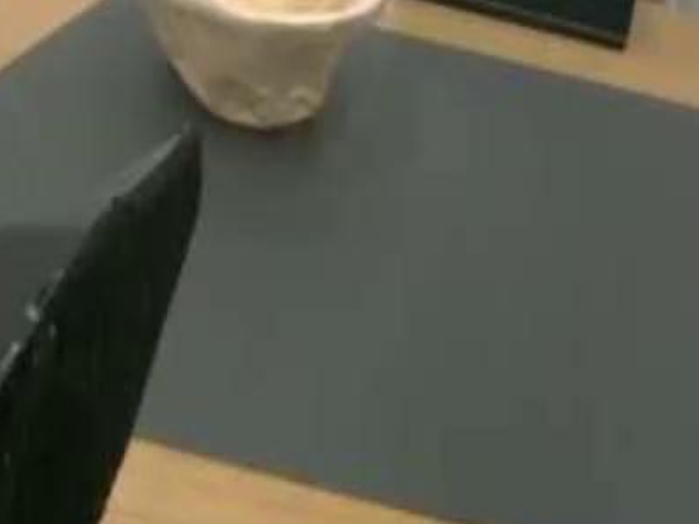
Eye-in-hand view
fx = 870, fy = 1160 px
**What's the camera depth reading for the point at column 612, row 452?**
325 millimetres.

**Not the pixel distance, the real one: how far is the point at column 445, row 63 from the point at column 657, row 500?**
355 millimetres.

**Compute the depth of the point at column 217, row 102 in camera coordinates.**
487 millimetres.

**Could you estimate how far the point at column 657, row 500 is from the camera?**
308 millimetres.

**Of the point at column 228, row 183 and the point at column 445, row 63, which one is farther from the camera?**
The point at column 445, row 63.

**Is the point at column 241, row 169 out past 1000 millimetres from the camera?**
No.

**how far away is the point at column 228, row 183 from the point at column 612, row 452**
219 millimetres.

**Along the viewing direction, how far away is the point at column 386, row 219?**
440 millimetres.

